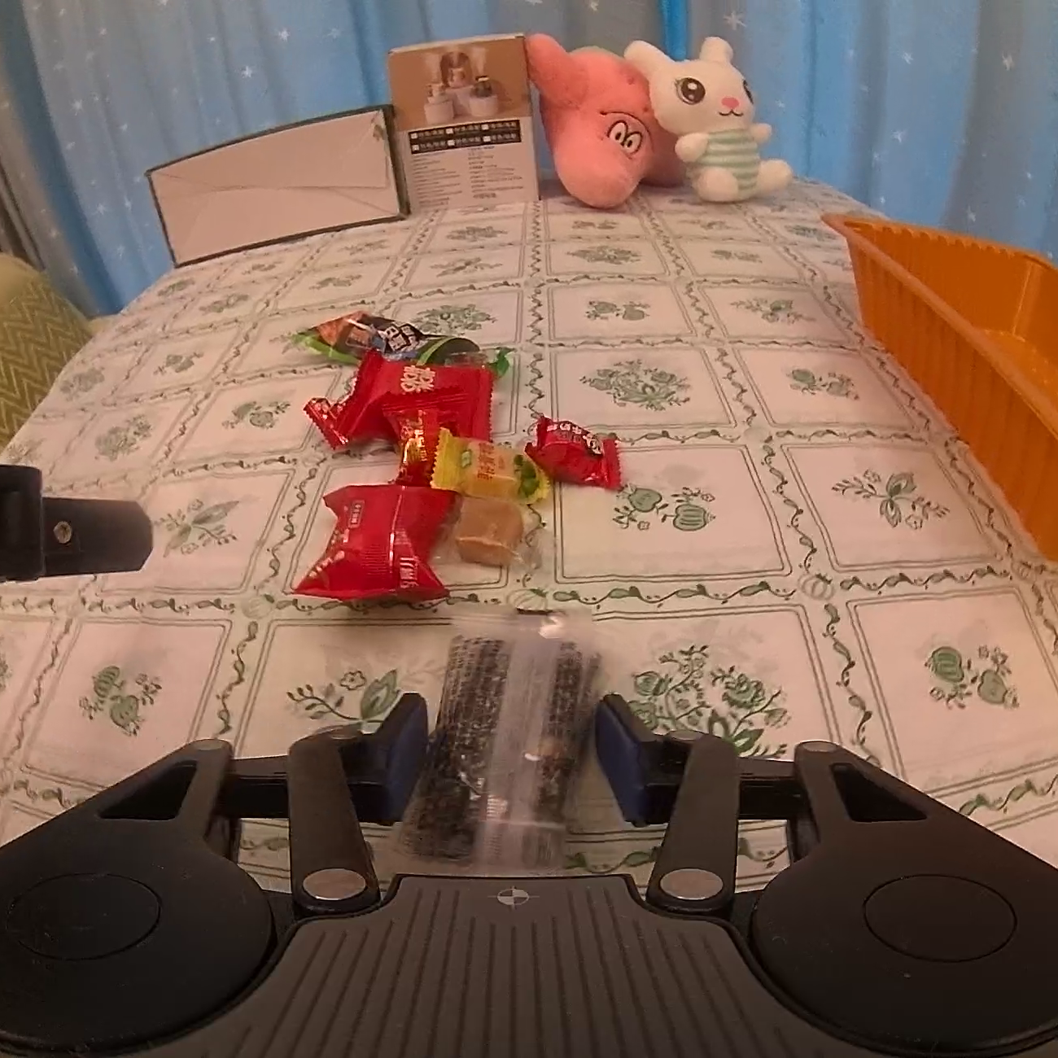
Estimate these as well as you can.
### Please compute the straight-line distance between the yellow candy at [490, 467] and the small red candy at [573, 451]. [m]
0.032 meters

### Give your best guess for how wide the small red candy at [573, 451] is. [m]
0.023 meters

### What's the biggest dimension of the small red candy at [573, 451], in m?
0.039 meters

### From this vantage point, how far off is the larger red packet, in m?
0.254 meters

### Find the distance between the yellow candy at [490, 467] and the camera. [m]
0.227 meters

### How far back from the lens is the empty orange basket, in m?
0.176 meters

